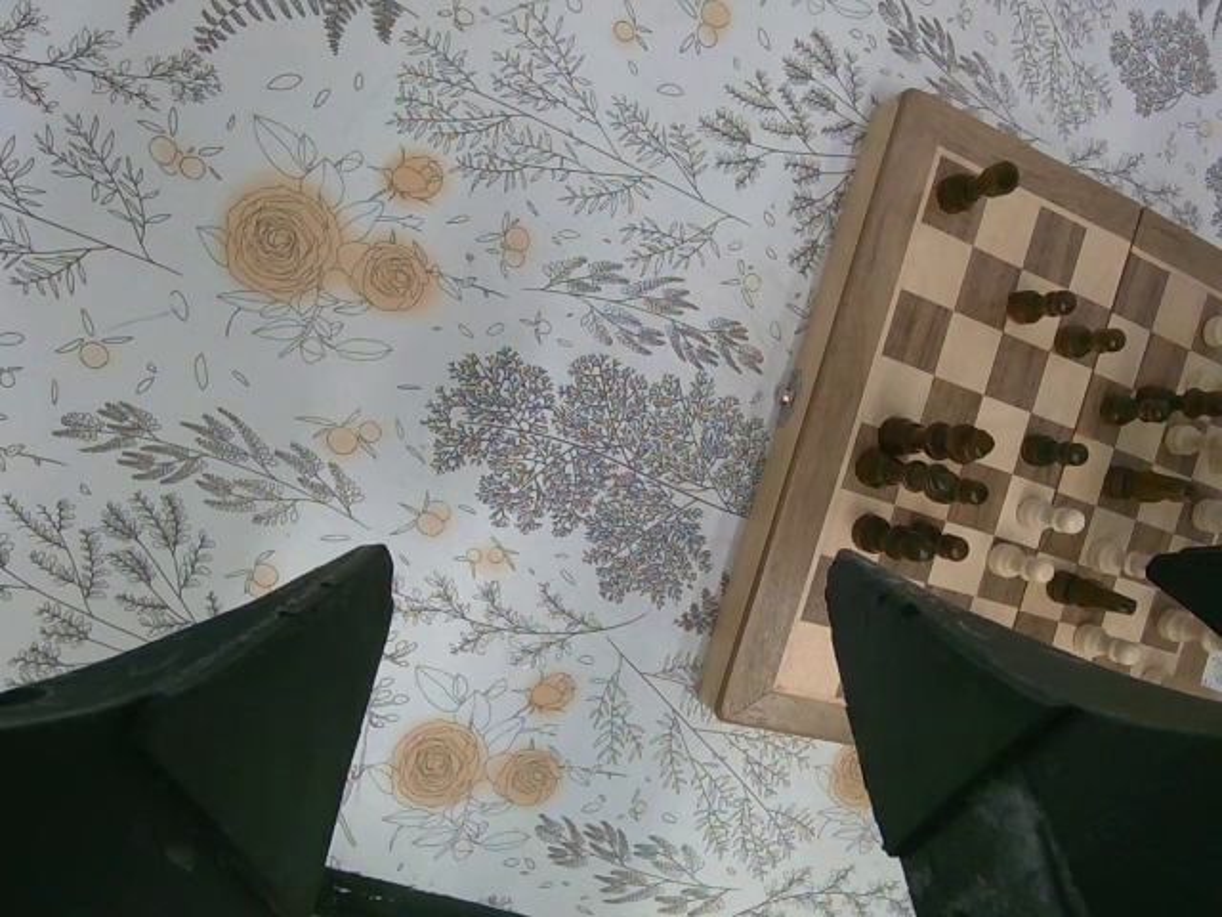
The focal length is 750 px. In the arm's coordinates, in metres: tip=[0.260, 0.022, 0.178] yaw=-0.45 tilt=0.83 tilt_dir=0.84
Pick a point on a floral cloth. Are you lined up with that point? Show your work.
Floral cloth: pixel (443, 281)
Where the gripper would land if lowered straight down: (489, 479)
Offset right in the picture ≈ -0.019 m
Offset up in the picture ≈ 0.080 m
Picture right, in the arm's axes = (cos(yaw), sin(yaw)) = (cos(-0.45), sin(-0.45)) = (0.900, -0.435)
Picture up, in the arm's axes = (-sin(yaw), cos(yaw)) = (0.435, 0.900)
Move = offset right · picture right + offset up · picture up = -0.019 · (0.900, -0.435) + 0.080 · (0.435, 0.900) = (0.018, 0.080) m
Target = tip + move = (0.260, 0.022) + (0.018, 0.080) = (0.278, 0.102) m
Length of the move = √(0.018² + 0.080²) = 0.082 m
Lined up (within 0.02 m)? 0.082 ≥ 0.02, so no
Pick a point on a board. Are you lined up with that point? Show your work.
Board: pixel (909, 335)
Where the gripper would land if lowered straight down: (489, 479)
Offset right in the picture ≈ 0.182 m
Offset up in the picture ≈ 0.065 m
Picture right, in the arm's axes = (cos(yaw), sin(yaw)) = (cos(-0.45), sin(-0.45)) = (0.900, -0.435)
Picture up, in the arm's axes = (-sin(yaw), cos(yaw)) = (0.435, 0.900)
Move = offset right · picture right + offset up · picture up = 0.182 · (0.900, -0.435) + 0.065 · (0.435, 0.900) = (0.192, -0.021) m
Target = tip + move = (0.260, 0.022) + (0.192, -0.021) = (0.452, 0.001) m
Length of the move = √(0.192² + (-0.021)²) = 0.193 m
Lined up (within 0.02 m)? 0.193 ≥ 0.02, so no
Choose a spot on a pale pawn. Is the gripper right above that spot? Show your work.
Pale pawn: pixel (1012, 562)
Where the gripper would land if lowered straight down: (489, 479)
Offset right in the picture ≈ 0.248 m
Offset up in the picture ≈ -0.041 m
Picture right, in the arm's axes = (cos(yaw), sin(yaw)) = (cos(-0.45), sin(-0.45)) = (0.900, -0.435)
Picture up, in the arm's axes = (-sin(yaw), cos(yaw)) = (0.435, 0.900)
Move = offset right · picture right + offset up · picture up = 0.248 · (0.900, -0.435) + (-0.041) · (0.435, 0.900) = (0.205, -0.145) m
Target = tip + move = (0.260, 0.022) + (0.205, -0.145) = (0.465, -0.123) m
Length of the move = √(0.205² + (-0.145)²) = 0.251 m
Lined up (within 0.02 m)? 0.251 ≥ 0.02, so no
